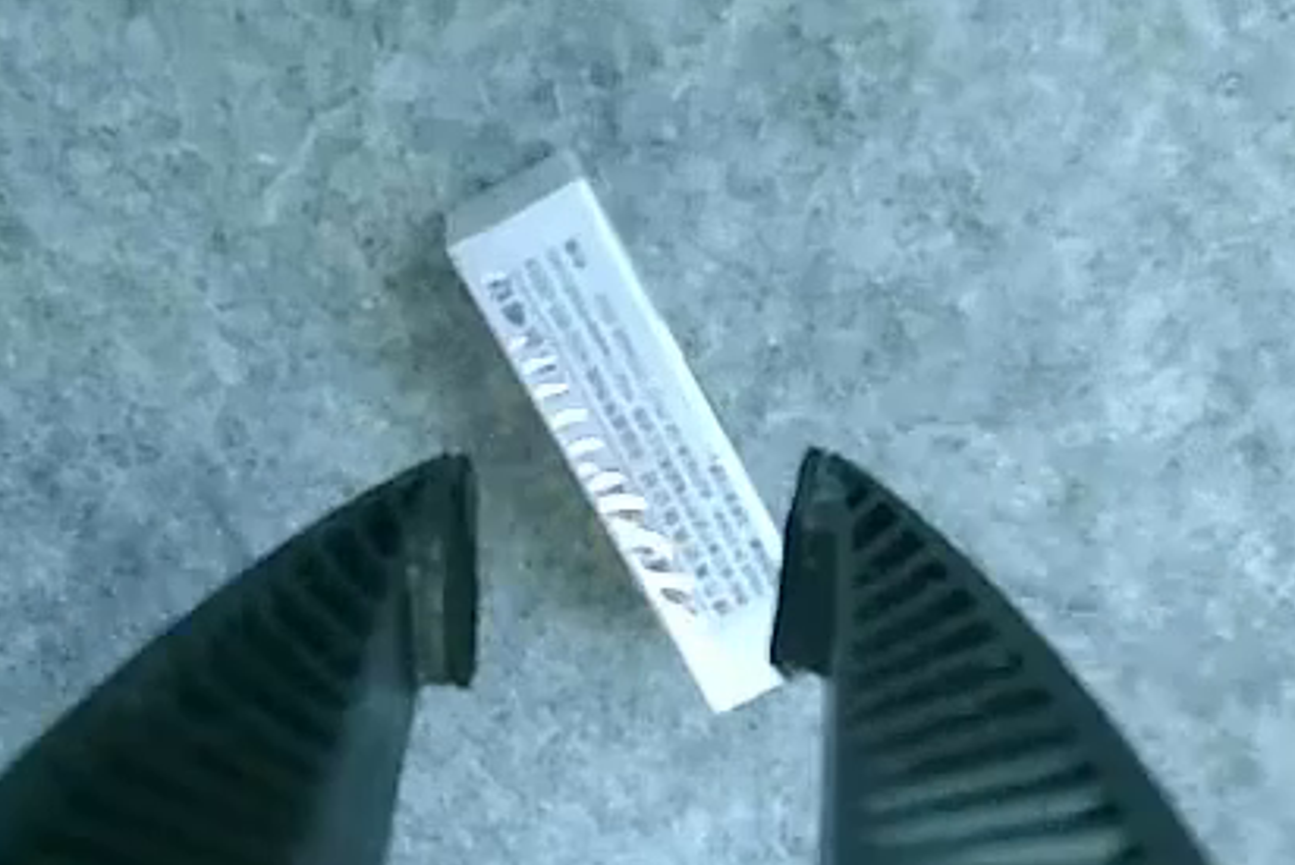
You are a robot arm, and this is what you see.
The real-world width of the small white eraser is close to 1.5 cm.
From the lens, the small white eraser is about 14.2 cm away.
